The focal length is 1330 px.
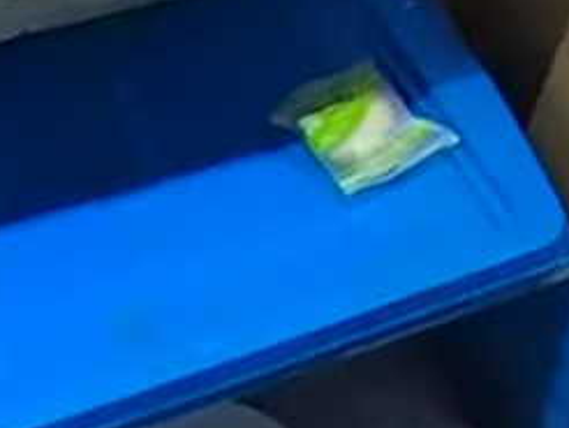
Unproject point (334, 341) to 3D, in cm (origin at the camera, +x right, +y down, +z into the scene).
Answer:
(2.7, 6.9, 72.0)

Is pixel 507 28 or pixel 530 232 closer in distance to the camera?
pixel 530 232

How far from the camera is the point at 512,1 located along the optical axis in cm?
95.0

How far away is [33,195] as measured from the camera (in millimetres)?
893

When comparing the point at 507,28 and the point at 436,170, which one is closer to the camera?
the point at 436,170

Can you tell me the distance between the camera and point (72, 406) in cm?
69.4

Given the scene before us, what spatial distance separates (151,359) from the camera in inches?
28.03

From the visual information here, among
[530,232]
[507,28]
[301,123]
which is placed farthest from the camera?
[507,28]

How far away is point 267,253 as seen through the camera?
73.9 centimetres

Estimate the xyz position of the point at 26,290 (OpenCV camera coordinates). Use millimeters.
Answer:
(-141, 42, 742)

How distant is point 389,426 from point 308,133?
0.259 m

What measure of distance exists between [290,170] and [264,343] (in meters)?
0.113

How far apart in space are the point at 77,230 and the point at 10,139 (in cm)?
14.3

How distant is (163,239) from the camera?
75.3 cm

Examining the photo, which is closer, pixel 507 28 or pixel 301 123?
pixel 301 123

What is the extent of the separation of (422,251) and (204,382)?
0.137 meters

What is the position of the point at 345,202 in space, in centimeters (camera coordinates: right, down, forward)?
(3.5, -0.6, 75.4)

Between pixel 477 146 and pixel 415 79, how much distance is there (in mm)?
81

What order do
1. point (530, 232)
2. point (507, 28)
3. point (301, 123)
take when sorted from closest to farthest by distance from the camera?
point (530, 232) < point (301, 123) < point (507, 28)

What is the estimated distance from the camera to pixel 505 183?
2.402 feet

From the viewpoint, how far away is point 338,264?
0.727 metres

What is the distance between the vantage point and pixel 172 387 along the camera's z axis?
70.7 cm

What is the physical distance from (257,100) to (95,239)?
22.8 centimetres
